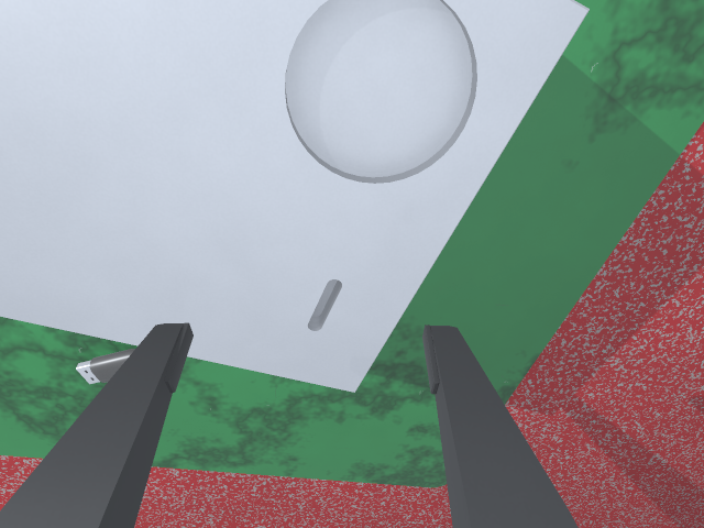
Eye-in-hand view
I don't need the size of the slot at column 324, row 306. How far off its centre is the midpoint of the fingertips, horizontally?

1.6 cm

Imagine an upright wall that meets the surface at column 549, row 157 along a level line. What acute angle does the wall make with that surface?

90°

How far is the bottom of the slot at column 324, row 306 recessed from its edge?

0.8 cm

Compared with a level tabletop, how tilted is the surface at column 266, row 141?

0°

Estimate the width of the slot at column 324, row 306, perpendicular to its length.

0.5 cm

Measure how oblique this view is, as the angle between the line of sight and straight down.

35°

